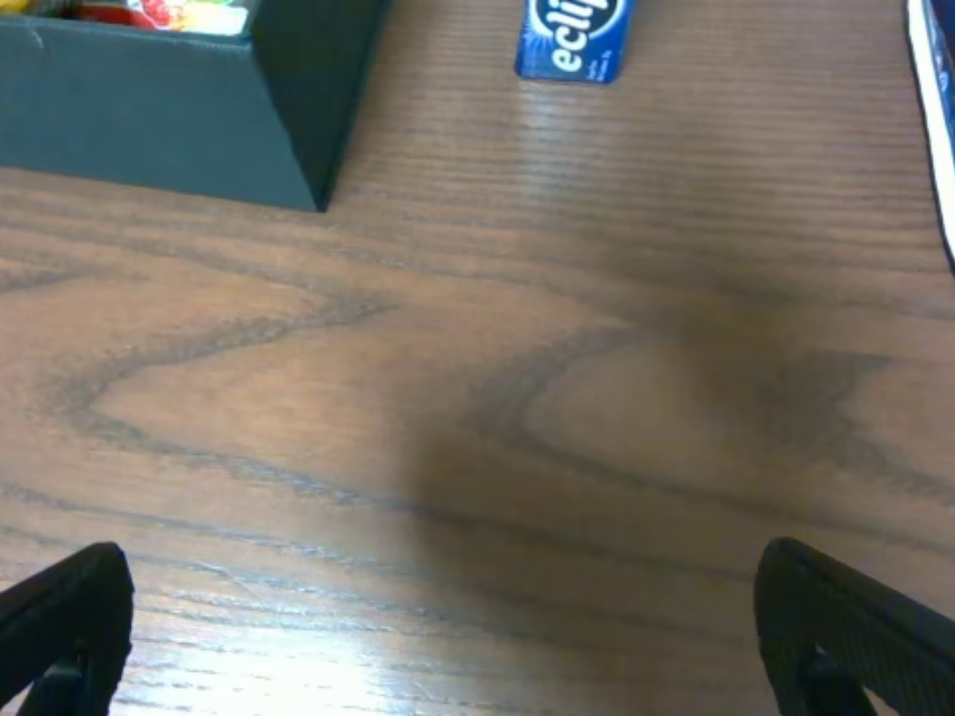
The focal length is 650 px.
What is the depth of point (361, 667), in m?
0.18
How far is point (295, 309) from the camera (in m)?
0.22
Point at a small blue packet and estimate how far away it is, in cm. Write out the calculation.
Location: (573, 60)
Endpoints: (521, 35), (623, 42)
Apparent size = sqrt((623 - 521)^2 + (42 - 35)^2) = 102 px
Actual size: about 3.5 cm
Distance from the camera = focal length * actual size / apparent size = 650 * 3.5 / 102 = 22.3 cm
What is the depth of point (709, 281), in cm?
21.2
